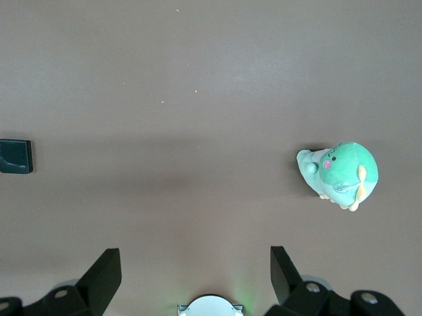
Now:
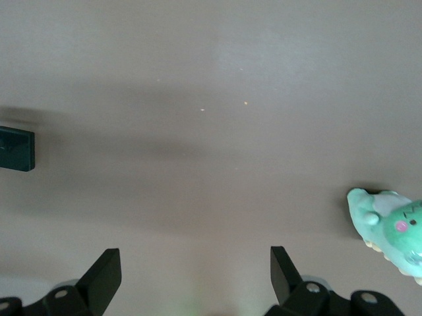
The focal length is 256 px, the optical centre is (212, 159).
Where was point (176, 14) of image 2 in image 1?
[130, 30]
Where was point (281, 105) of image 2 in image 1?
[224, 88]
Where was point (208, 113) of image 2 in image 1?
[168, 104]
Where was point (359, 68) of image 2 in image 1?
[280, 50]
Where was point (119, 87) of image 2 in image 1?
[94, 93]
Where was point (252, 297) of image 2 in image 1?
[235, 265]
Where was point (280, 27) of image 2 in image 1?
[211, 28]
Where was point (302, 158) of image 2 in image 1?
[251, 130]
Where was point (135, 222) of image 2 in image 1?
[122, 207]
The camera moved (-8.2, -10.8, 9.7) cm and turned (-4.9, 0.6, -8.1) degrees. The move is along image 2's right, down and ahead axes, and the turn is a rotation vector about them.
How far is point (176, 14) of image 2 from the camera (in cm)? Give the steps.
In image 1: (130, 30)
Lens distortion: small
Without the rotation = (130, 30) rotated by (4.9, -0.6, 8.1) degrees = (144, -10)
Shift in x = 144 − 176 = -32 px
Pixels from centre = 144 − 212 = -68 px
Depth = (focal length × move right − pixels from centre × move ahead) / shift = (256 × (-8.2) − (-68) × 9.7) / (-32) = (-2099.2 − (-659.6)) / (-32) = -1439.6 / (-32) = 45.0 cm
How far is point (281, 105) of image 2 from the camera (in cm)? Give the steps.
In image 1: (224, 88)
Lens distortion: small
Without the rotation = (224, 88) rotated by (4.9, -0.6, 8.1) degrees = (233, 66)
Shift in x = 233 − 281 = -48 px
Pixels from centre = 233 − 212 = 21 px
Depth = (focal length × move right − pixels from centre × move ahead) / shift = (256 × (-8.2) − 21 × 9.7) / (-48) = (-2099.2 − 203.7) / (-48) = -2302.9 / (-48) = 48.0 cm
